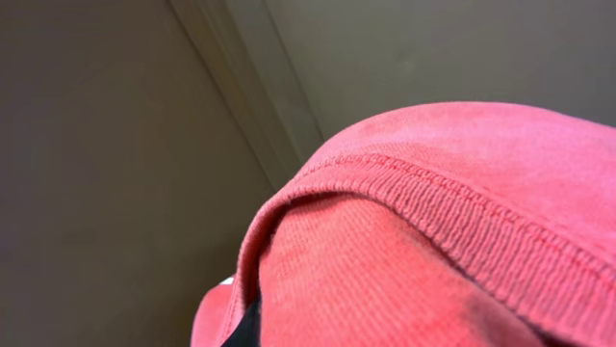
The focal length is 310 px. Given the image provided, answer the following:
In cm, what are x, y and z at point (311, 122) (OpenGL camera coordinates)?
(0.4, 7.7, -47.0)

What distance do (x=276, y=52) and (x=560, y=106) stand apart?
31.1 centimetres

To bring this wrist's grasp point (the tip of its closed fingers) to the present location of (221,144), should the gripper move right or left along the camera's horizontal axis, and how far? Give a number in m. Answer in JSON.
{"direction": "left", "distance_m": 0.112}

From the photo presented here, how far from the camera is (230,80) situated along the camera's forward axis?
39.1cm

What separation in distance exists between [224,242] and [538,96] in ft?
1.275

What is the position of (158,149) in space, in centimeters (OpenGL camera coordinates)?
(-17.7, 2.9, -36.7)

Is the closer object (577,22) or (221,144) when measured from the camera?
(577,22)

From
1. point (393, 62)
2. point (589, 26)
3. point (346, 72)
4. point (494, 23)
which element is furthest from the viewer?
point (346, 72)

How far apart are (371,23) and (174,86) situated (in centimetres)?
23.0

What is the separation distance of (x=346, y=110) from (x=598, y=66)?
250mm

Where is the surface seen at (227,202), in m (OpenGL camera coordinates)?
(-0.111, -0.039, -0.429)

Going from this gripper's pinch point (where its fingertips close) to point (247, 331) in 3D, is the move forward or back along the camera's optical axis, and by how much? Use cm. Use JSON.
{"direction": "back", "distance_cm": 3.5}

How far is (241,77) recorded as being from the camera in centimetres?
39.6

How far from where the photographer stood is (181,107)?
0.372 metres

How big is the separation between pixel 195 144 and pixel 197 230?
11.6 centimetres

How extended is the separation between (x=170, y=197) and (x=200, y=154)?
0.209ft

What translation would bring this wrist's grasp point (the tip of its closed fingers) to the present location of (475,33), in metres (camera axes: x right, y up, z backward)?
(0.127, 0.140, -0.138)

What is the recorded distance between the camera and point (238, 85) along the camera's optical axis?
397mm

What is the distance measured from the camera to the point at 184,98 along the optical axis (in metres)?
0.372

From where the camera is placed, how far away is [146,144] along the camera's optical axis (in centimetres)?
36.0

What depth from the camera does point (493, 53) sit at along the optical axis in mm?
233

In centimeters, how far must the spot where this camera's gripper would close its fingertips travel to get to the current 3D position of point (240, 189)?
35.1

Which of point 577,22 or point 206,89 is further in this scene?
point 206,89

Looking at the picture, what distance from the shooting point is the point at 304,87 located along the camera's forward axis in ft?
1.441

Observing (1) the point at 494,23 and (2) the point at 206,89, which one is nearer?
(1) the point at 494,23

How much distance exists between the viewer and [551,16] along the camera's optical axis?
19.5 cm

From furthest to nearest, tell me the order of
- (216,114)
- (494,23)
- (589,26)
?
(216,114) > (494,23) > (589,26)
